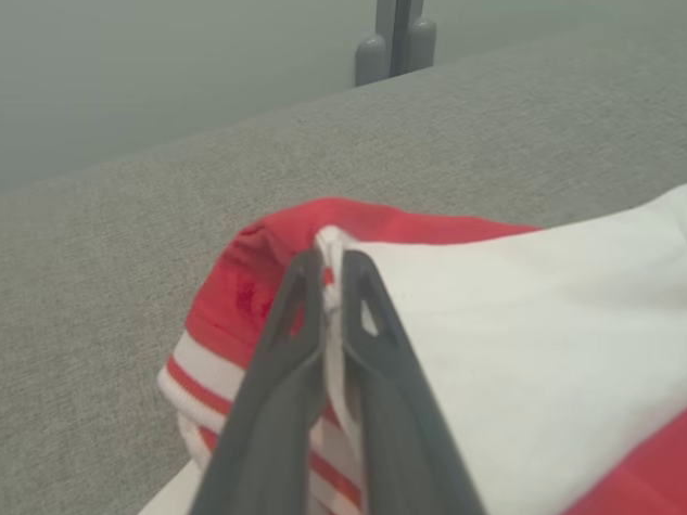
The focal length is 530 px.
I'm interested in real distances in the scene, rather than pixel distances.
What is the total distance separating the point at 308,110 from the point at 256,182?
0.075 m

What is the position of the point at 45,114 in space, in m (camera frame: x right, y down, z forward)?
(-0.271, -0.130, 0.471)

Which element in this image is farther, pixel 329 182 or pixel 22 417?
pixel 329 182

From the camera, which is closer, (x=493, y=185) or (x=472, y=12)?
(x=493, y=185)

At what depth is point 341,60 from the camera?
592mm

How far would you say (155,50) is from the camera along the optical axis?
1.581ft

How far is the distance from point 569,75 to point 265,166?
20.1 centimetres

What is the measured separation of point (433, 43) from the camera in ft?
2.091

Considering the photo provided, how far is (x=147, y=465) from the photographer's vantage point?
0.163 metres

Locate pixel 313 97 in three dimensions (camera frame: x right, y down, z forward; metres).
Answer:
(-0.035, -0.185, 0.602)

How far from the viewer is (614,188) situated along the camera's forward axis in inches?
9.57

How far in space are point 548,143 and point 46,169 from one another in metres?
0.457

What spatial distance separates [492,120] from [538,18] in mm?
522

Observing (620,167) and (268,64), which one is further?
(268,64)

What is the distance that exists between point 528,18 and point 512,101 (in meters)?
0.482

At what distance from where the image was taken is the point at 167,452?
6.51 inches

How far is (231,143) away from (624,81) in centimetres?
23.6

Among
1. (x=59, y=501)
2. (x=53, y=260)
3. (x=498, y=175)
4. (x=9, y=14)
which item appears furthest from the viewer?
(x=9, y=14)

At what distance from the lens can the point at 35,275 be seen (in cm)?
21.7

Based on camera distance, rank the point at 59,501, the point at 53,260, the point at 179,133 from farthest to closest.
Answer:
the point at 179,133 > the point at 53,260 > the point at 59,501

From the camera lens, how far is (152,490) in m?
0.158

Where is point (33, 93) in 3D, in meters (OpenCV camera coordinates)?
(-0.273, -0.144, 0.454)

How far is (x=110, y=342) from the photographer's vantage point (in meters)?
0.193
